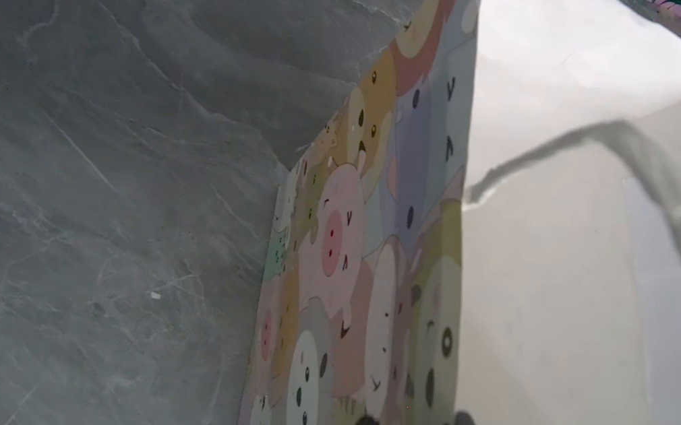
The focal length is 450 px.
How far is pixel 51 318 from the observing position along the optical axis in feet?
0.991

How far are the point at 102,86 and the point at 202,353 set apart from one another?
0.592 ft

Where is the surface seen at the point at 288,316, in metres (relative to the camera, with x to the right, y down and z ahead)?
(-0.025, 0.050, 0.248)

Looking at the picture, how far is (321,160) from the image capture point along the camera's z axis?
0.243 m

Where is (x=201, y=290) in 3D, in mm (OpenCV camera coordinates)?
(-90, 48, 330)

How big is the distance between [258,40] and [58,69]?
132mm

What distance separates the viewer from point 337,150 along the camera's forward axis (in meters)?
0.216

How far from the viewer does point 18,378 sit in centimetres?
29.3

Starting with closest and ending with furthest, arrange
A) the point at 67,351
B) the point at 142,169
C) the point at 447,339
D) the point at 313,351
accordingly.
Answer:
the point at 447,339, the point at 313,351, the point at 67,351, the point at 142,169

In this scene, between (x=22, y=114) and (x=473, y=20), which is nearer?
(x=473, y=20)

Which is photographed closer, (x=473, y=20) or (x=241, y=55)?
(x=473, y=20)

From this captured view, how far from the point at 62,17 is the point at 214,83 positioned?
0.322 ft

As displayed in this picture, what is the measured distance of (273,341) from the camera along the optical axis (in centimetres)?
27.3

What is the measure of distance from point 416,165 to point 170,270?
0.788 feet

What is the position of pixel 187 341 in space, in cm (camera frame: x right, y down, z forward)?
(-9.6, 7.7, 32.2)

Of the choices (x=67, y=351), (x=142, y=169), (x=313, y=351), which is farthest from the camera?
(x=142, y=169)

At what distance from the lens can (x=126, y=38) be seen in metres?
0.340

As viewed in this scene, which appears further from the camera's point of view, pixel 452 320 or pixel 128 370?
pixel 128 370

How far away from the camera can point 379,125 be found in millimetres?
167

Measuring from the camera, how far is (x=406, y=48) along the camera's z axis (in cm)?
15.2

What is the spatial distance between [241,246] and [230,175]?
0.049 m

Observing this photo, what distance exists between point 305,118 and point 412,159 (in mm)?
253

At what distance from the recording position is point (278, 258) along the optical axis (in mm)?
304
